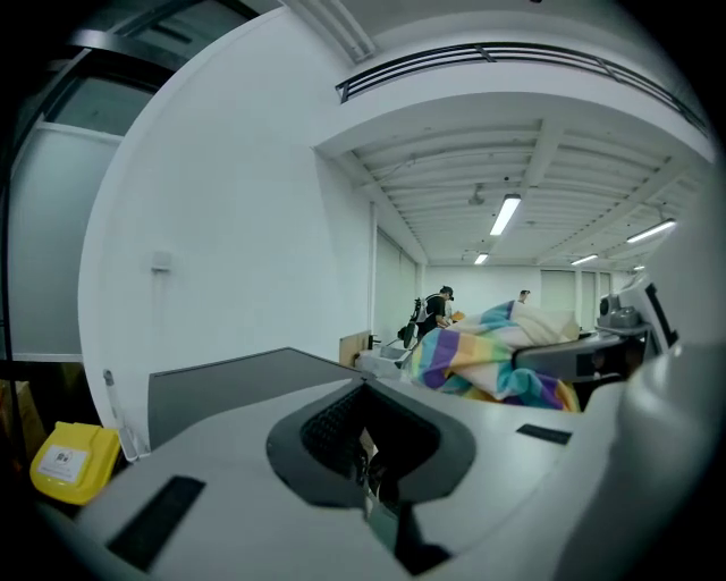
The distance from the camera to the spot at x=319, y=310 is 1.34 meters.
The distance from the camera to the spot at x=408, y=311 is 4.59 meters.
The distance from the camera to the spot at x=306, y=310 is 1.23 meters.
